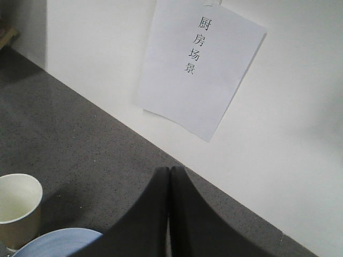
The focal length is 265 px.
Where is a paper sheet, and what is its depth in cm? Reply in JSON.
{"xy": [198, 70], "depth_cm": 56.2}
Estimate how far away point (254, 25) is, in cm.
46.7
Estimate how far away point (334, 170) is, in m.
0.501
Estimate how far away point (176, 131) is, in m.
0.682
